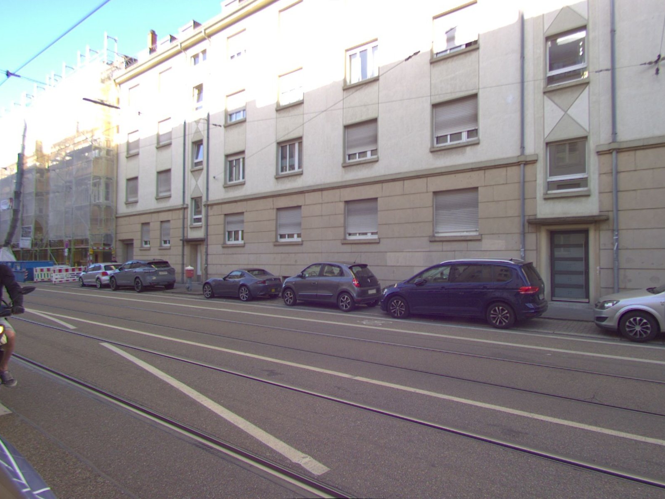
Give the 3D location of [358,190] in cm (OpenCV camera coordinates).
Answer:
(111, -241, 1735)

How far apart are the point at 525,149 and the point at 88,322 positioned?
43.8 ft

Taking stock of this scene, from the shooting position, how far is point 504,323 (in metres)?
9.87

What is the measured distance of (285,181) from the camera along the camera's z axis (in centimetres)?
2012

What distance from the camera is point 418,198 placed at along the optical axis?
15634 mm

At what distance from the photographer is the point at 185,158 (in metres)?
25.5

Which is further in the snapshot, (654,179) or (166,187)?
(166,187)

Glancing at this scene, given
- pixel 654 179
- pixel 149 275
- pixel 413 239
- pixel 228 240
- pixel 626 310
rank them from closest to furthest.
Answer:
pixel 626 310 → pixel 654 179 → pixel 413 239 → pixel 149 275 → pixel 228 240

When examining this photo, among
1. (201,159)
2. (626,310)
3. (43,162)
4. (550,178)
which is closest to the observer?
(626,310)

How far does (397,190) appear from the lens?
1622cm

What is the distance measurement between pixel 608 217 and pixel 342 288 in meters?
7.86

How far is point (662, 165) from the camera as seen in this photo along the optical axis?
440 inches

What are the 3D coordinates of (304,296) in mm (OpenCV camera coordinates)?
(-936, 1551, 14057)

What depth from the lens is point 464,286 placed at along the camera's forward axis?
10.4 metres

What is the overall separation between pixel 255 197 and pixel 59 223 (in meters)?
21.1

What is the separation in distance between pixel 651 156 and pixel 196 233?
2146 cm

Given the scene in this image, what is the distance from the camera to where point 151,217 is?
27667 mm

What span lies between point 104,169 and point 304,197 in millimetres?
18932

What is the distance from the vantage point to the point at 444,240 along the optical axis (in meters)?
14.9

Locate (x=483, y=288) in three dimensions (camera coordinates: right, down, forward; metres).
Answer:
(3.74, 0.93, 10.18)

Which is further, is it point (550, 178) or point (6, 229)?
point (6, 229)

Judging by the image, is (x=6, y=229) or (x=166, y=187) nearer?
(x=166, y=187)

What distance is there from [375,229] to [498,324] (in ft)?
25.7
